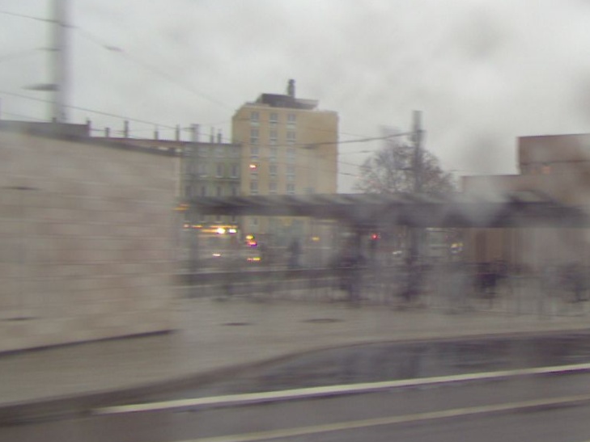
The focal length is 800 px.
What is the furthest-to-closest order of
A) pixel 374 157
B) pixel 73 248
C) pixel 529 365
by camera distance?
pixel 374 157 > pixel 73 248 > pixel 529 365

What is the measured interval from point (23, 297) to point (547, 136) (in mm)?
37764

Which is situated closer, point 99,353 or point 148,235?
point 99,353

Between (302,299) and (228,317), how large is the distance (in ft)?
10.6

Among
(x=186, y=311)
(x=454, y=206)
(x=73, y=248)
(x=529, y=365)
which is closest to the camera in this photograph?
(x=529, y=365)

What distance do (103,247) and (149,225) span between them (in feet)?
3.35

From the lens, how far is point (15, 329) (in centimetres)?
1095

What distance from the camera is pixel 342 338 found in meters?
11.7

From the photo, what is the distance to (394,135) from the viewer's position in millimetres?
12728

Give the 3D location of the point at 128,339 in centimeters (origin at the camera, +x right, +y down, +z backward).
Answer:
(-244, 171, -1228)

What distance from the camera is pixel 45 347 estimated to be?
1126cm

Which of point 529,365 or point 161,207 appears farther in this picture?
point 161,207

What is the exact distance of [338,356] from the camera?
12427 millimetres

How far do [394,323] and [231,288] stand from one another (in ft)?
24.4

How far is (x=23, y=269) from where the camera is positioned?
11.1 metres

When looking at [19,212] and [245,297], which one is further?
[245,297]

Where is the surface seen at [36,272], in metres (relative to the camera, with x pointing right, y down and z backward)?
(-3.41, 0.67, -11.21)

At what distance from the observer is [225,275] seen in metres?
20.4

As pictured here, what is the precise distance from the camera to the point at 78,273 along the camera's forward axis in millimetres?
11844

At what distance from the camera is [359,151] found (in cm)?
1252

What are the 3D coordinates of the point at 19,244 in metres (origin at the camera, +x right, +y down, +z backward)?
(-3.56, 0.29, -11.00)

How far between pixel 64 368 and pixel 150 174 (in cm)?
318

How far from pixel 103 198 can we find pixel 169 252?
5.37ft
